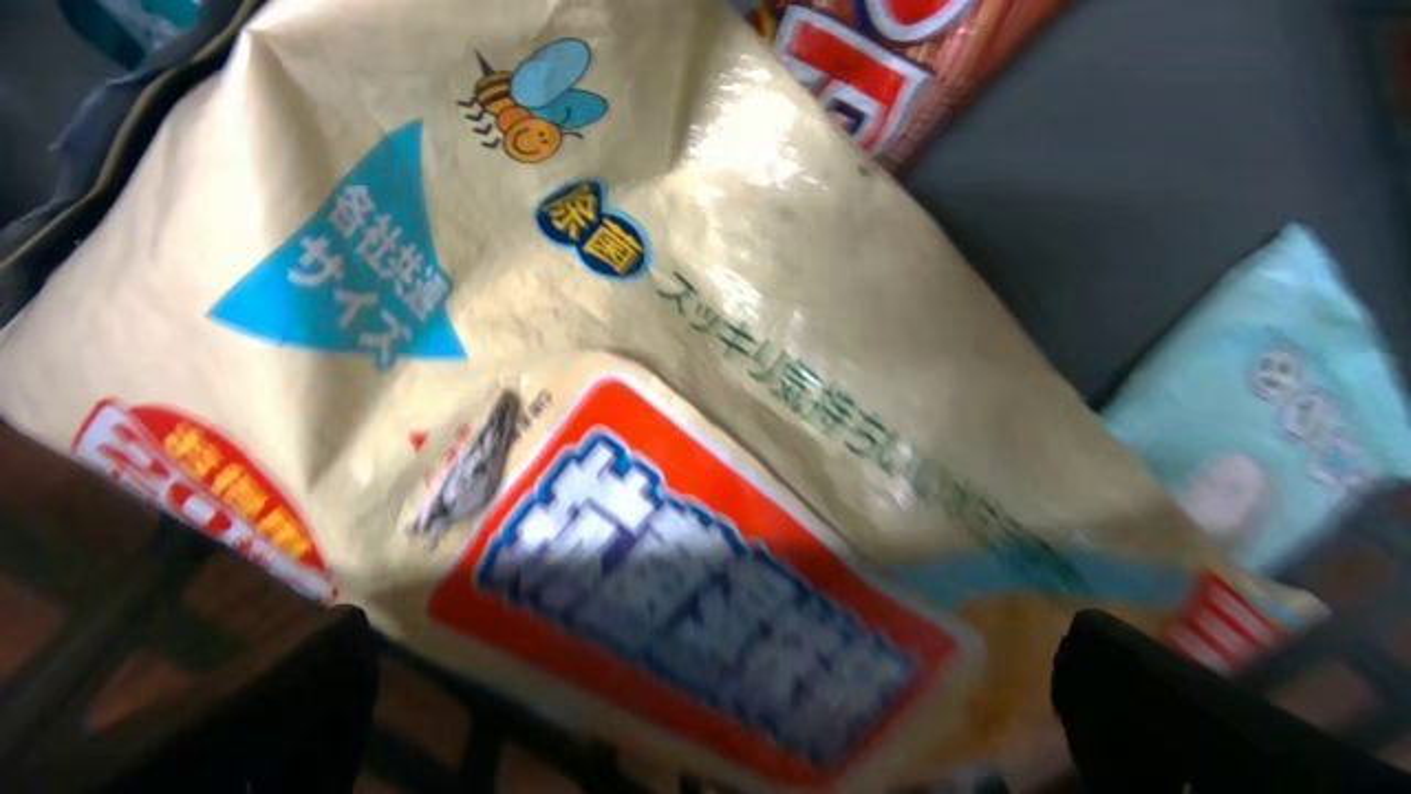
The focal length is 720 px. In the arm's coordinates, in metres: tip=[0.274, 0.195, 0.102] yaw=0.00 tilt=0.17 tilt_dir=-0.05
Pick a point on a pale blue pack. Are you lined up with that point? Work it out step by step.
Pale blue pack: pixel (1266, 420)
Going straight down, the gripper lands at: (687, 567)
Error right in the picture ≈ 0.159 m
Error up in the picture ≈ -0.013 m (measured in the arm's xy plane; from this camera angle, the point appears above the landing spot)
Picture right, in the arm's axes = (cos(yaw), sin(yaw)) = (cos(0.00), sin(0.00)) = (1.000, 0.000)
Picture up, in the arm's axes = (-sin(yaw), cos(yaw)) = (0.000, 1.000)
Move = error right × picture right + error up × picture up = 0.159 × (1.000, 0.000) + (-0.013) × (0.000, 1.000) = (0.159, -0.013) m
New position = tip + move = (0.274, 0.195) + (0.159, -0.013) = (0.433, 0.182) m
Length of the move = √(0.159² + (-0.013)²) = 0.160 m
Lined up (within 0.02 m)? 0.160 ≥ 0.02, so no
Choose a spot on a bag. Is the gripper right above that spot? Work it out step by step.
Bag: pixel (660, 398)
Going straight down, the gripper lands at: (687, 567)
Error right in the picture ≈ -0.002 m
Error up in the picture ≈ 0.027 m
Picture right, in the arm's axes = (cos(yaw), sin(yaw)) = (cos(0.00), sin(0.00)) = (1.000, 0.000)
Picture up, in the arm's axes = (-sin(yaw), cos(yaw)) = (0.000, 1.000)
Move = error right × picture right + error up × picture up = -0.002 × (1.000, 0.000) + 0.027 × (0.000, 1.000) = (-0.002, 0.027) m
New position = tip + move = (0.274, 0.195) + (-0.002, 0.027) = (0.272, 0.222) m
Length of the move = √((-0.002)² + 0.027²) = 0.027 m
Lined up (within 0.02 m)? 0.027 ≥ 0.02, so no
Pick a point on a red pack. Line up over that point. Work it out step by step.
Red pack: pixel (885, 45)
Going straight down, the gripper lands at: (687, 567)
Error right in the picture ≈ 0.046 m
Error up in the picture ≈ 0.073 m
Picture right, in the arm's axes = (cos(yaw), sin(yaw)) = (cos(0.00), sin(0.00)) = (1.000, 0.000)
Picture up, in the arm's axes = (-sin(yaw), cos(yaw)) = (0.000, 1.000)
Move = error right × picture right + error up × picture up = 0.046 × (1.000, 0.000) + 0.073 × (0.000, 1.000) = (0.046, 0.073) m
New position = tip + move = (0.274, 0.195) + (0.046, 0.073) = (0.320, 0.268) m
Length of the move = √(0.046² + 0.073²) = 0.086 m
Lined up already (within 0.02 m)? 0.086 ≥ 0.02, so no
